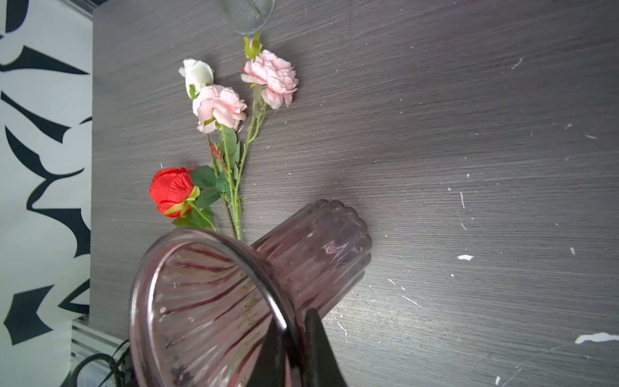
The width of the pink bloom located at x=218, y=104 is 7.2cm.
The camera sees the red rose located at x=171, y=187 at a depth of 34.0cm.
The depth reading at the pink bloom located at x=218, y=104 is 30.6cm.
